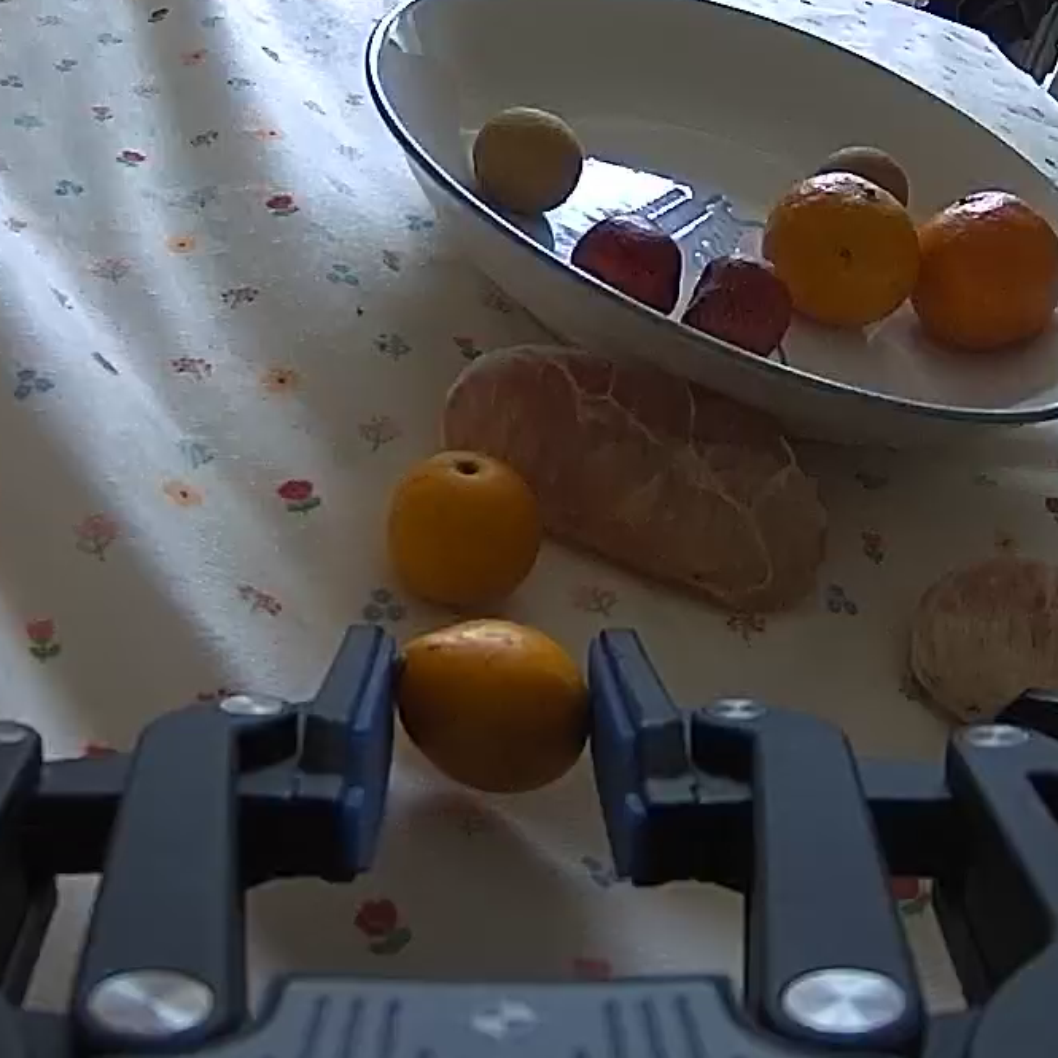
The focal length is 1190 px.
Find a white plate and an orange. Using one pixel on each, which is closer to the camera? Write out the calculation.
White plate: at (700, 107), depth ≈ 35.8 cm
Orange: at (489, 696), depth ≈ 14.0 cm
Depths: 14.0 < 35.8
Answer: orange
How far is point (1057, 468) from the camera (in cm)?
28.0
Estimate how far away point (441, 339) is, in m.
0.26
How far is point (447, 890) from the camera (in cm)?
15.4
